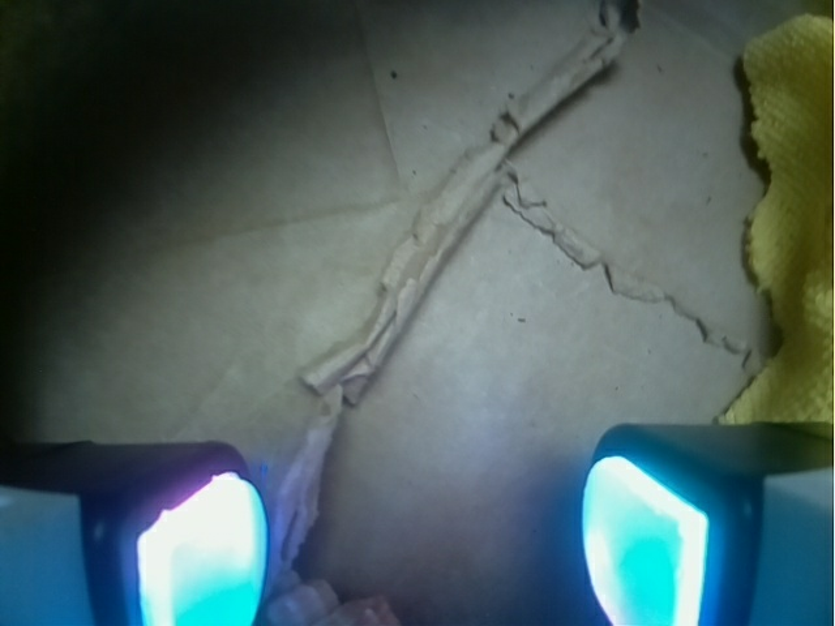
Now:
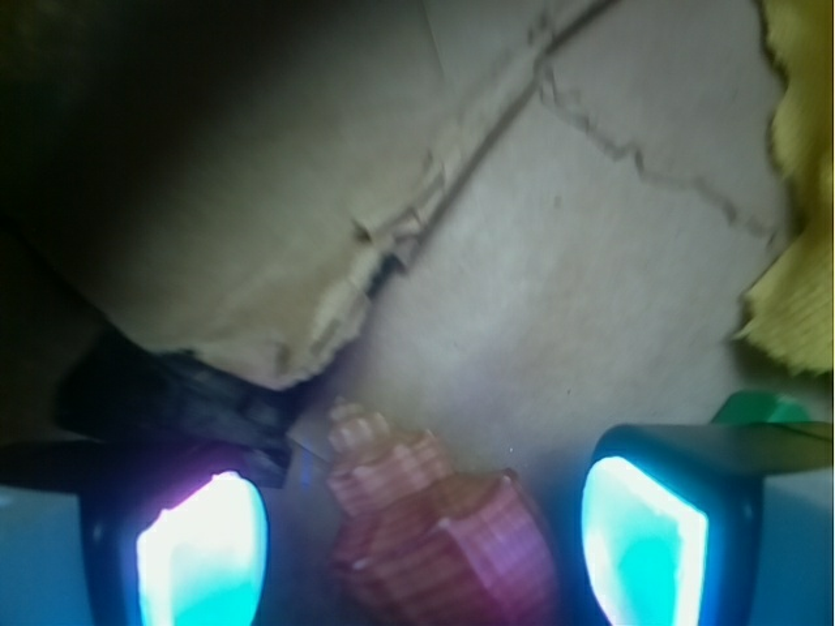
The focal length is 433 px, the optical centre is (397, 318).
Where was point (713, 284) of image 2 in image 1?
[686, 408]
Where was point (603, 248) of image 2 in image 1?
[571, 371]
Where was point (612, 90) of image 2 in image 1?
[580, 194]
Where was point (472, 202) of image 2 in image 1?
[429, 320]
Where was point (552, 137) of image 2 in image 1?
[516, 247]
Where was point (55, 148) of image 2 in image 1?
out of view
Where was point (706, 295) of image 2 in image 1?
[679, 419]
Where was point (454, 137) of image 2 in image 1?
[409, 248]
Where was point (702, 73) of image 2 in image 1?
[676, 174]
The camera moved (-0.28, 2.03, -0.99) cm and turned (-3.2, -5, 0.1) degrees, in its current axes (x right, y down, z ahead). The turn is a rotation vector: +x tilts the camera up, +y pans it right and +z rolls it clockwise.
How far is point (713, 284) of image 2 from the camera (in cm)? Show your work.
Match in image 1: (686, 408)
Lens distortion: too large to triangulate
Depth ≈ 8.8 cm
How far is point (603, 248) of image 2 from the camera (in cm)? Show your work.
Match in image 1: (571, 371)
Lens distortion: small
With the camera's turn undone = (571, 371) rotated by (3.2, 5, -0.1) degrees = (616, 348)
Shift in y = 348 - 248 = 100 px
Pixels from centre = 348 - 318 = 30 px
Depth = (focal length * move down - pixels from centre * move ahead) / shift = (433 * 2.03 - 30 * (-0.99)) / 100 = (878.99 - (-29.7)) / 100 = 908.69 / 100 = 9.1 cm
